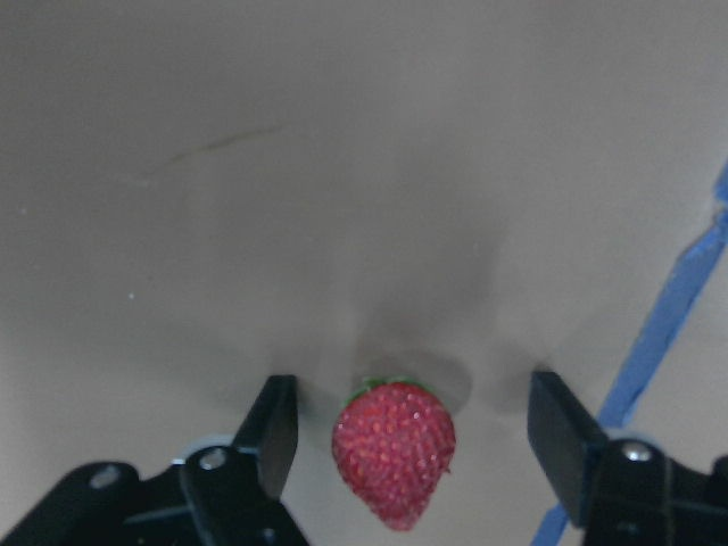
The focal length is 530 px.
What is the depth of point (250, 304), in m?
0.13
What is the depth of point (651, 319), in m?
0.13
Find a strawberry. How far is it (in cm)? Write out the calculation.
Pixel: (393, 443)
Edge pixels: (358, 495), (431, 393)
Span in pixels = √((431 − 358)² + (495 − 393)²) = 125 px
Actual span ≈ 3.0 cm
Depth = focal length × actual span ÷ span in pixels = 530 × 3.0 ÷ 125 = 12.7 cm
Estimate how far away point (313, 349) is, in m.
0.14
